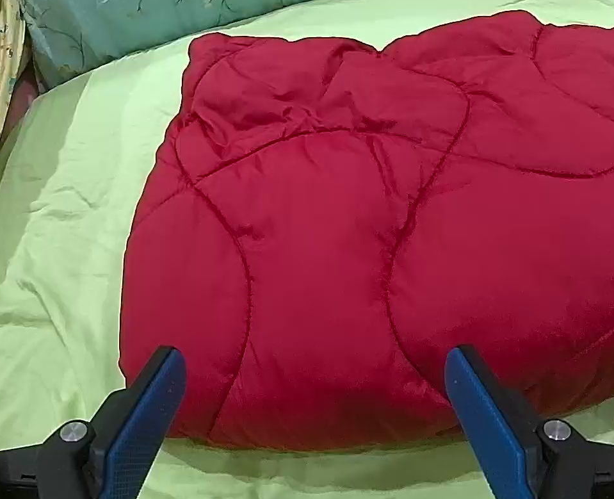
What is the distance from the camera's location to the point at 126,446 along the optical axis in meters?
0.073

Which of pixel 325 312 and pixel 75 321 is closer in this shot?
pixel 325 312

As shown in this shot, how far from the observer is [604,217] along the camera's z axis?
0.141 metres

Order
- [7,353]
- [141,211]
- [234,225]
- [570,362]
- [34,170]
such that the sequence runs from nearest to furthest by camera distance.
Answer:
[570,362] → [234,225] → [141,211] → [7,353] → [34,170]

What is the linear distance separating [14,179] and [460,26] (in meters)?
0.583

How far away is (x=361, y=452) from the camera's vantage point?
19.7 centimetres

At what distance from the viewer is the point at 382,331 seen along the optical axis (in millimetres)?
151

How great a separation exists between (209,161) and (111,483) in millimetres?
188

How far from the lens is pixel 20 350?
27.3 cm

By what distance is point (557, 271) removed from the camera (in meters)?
0.137

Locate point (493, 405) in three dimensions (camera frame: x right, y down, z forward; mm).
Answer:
(43, 37, 80)

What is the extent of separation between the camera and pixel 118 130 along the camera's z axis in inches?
17.58

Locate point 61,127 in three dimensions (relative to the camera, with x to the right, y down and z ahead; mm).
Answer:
(-373, -183, 493)

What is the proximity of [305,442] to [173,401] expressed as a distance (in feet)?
0.281

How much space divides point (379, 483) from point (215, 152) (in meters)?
0.212

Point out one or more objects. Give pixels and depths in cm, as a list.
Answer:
- red quilted padded garment (436, 234): 16.5 cm

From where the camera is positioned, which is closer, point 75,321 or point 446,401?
point 446,401

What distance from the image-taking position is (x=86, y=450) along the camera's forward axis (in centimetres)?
6.6
